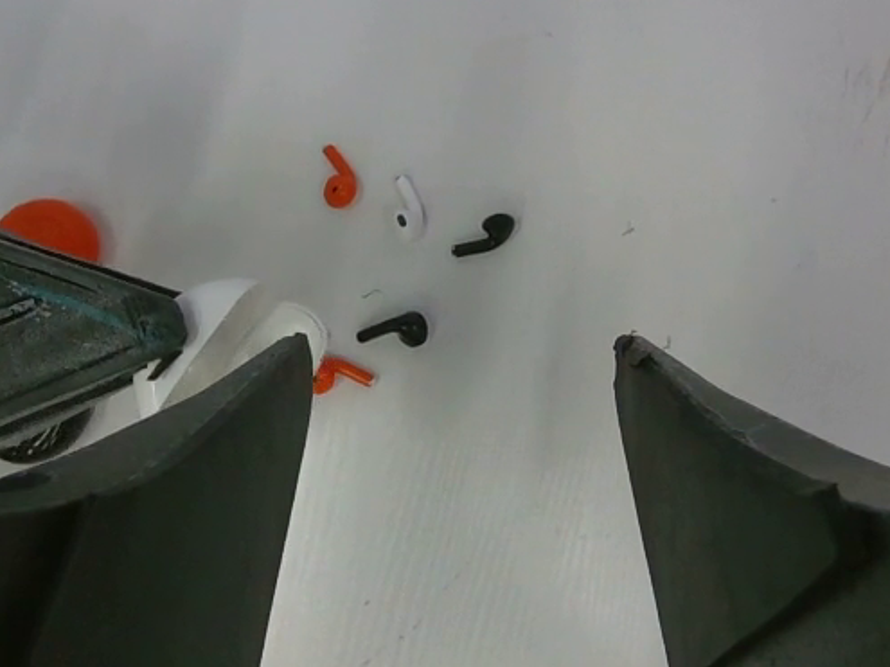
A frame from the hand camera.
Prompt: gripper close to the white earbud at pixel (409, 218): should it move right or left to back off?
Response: right

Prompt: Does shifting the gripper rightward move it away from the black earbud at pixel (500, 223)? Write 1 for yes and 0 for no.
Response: 0

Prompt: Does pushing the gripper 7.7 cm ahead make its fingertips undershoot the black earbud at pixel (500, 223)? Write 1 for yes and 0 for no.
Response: 1

